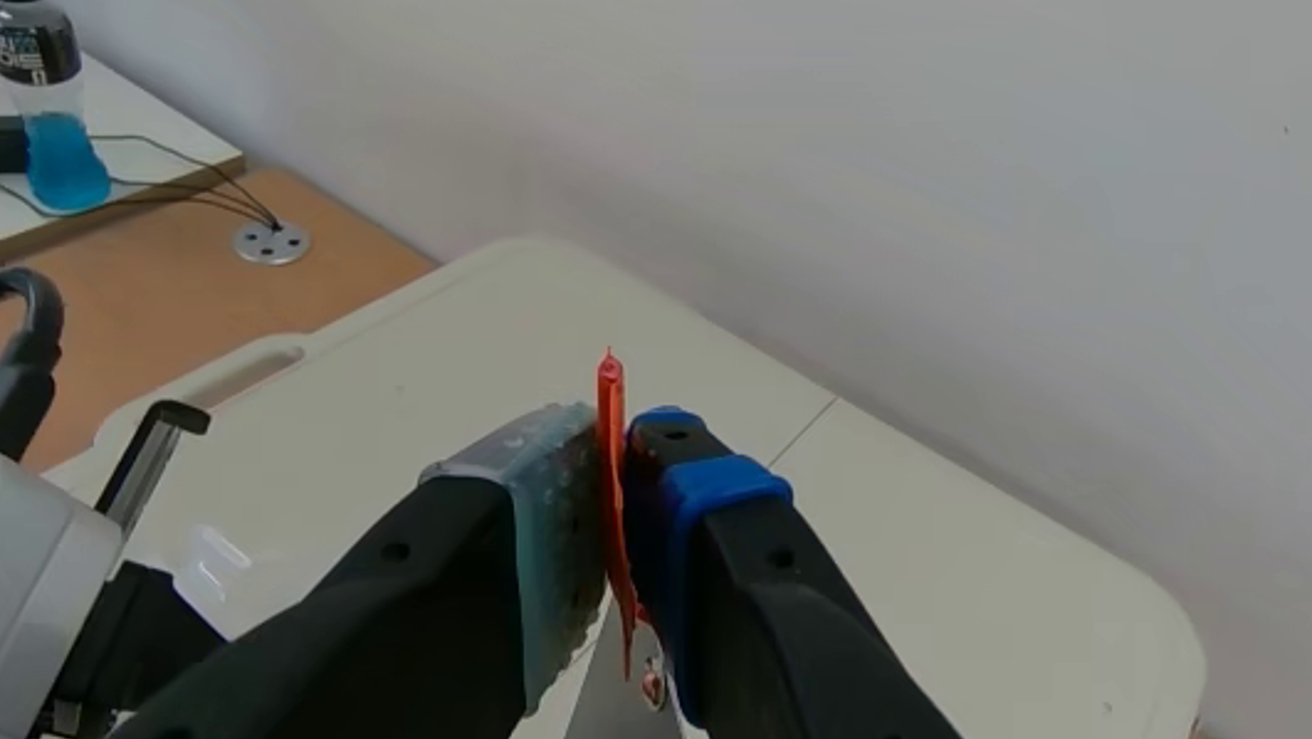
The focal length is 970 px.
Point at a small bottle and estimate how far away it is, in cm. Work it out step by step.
Position in the image: (35, 53)
Edge pixels: (13, 96), (79, 76)
Size in pixels = √((79 - 13)² + (96 - 76)²) = 69 px
Physical size ≈ 6.2 cm
Depth = focal length · physical size / size in pixels = 970 · 6.2 / 69 = 87.2 cm
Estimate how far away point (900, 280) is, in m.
0.74
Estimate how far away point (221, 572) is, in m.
0.39
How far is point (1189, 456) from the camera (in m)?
0.68
